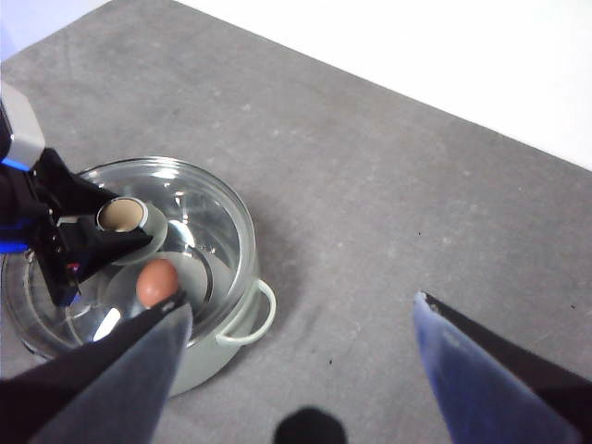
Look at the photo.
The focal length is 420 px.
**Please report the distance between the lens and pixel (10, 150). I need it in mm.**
304 millimetres

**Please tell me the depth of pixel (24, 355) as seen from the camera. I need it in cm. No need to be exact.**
48 centimetres

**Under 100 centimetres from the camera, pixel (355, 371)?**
Yes

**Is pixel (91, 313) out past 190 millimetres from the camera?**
Yes

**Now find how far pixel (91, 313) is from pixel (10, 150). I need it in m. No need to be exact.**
0.24 metres

